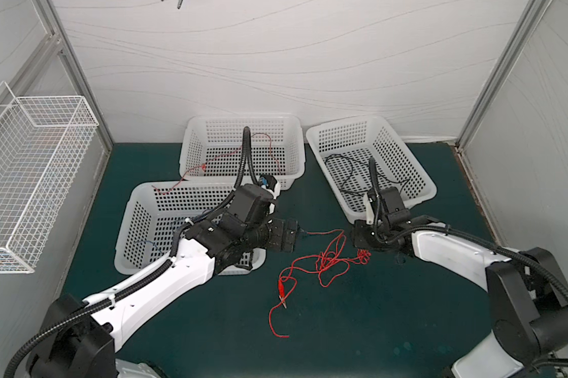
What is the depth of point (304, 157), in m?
1.07
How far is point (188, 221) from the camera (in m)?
0.63
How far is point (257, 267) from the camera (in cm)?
85.2
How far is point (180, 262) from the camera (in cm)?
53.5
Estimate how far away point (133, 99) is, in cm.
113.7
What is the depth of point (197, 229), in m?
0.60
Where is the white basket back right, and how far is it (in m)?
(342, 149), 1.213 m
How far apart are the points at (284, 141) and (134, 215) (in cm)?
52.8
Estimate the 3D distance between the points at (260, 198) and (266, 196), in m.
0.03
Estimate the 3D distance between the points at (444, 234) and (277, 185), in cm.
32.2
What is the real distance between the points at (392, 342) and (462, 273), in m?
0.34
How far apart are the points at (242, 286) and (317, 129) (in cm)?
52.2
